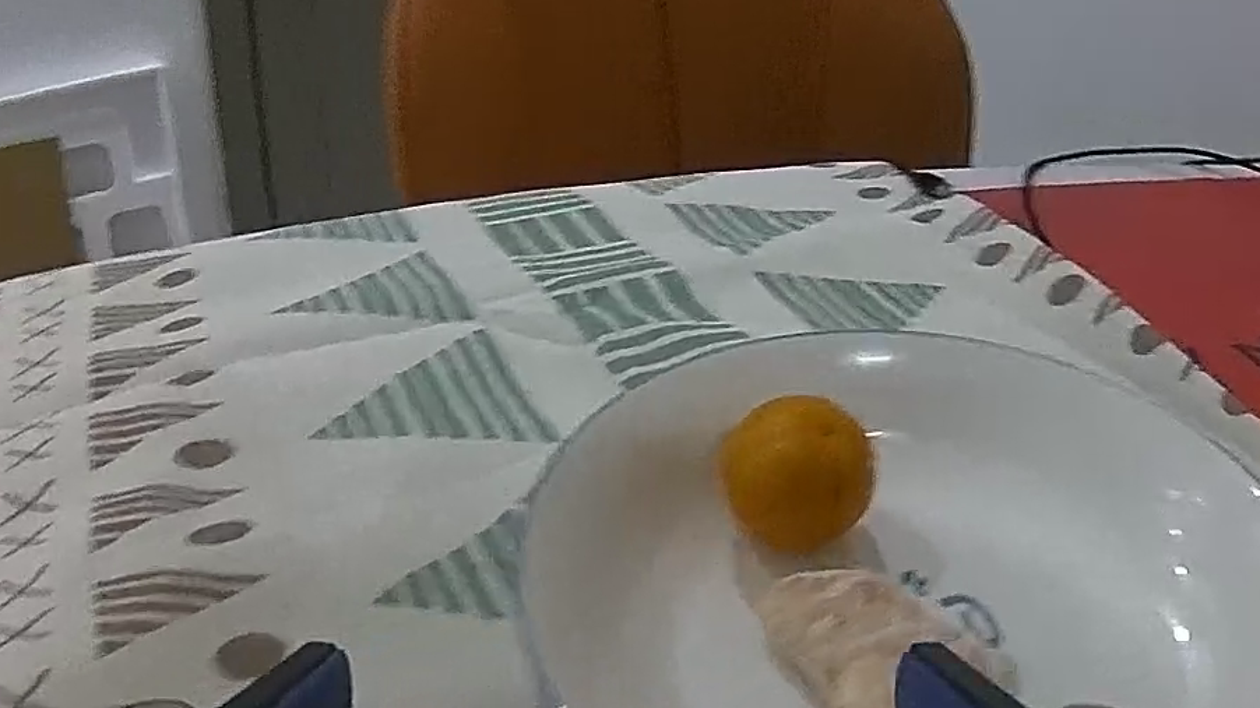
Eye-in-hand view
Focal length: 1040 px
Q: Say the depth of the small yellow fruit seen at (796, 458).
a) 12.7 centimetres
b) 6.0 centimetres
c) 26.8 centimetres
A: c)
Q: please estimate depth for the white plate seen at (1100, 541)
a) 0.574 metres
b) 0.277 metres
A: b)
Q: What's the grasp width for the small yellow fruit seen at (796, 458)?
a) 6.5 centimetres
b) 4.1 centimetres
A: b)
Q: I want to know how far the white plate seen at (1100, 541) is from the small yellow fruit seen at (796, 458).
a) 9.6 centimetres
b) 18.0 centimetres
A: a)
